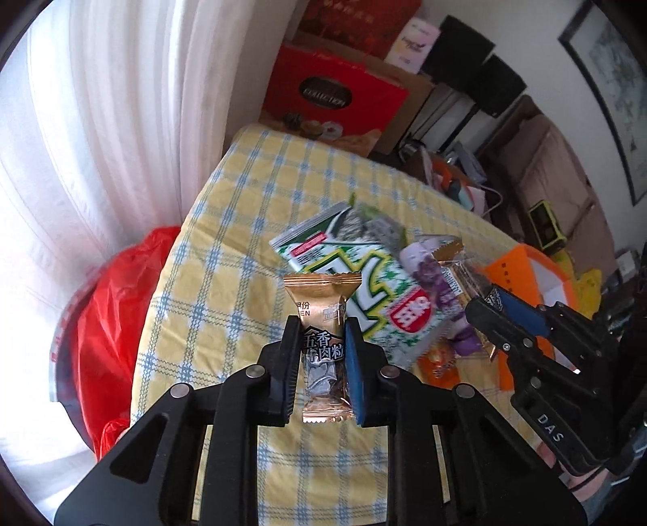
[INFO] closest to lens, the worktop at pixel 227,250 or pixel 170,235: the worktop at pixel 227,250
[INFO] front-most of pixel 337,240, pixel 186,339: pixel 186,339
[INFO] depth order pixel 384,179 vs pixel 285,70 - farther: pixel 285,70
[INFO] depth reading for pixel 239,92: 10.8 in
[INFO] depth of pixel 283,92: 17.3 in
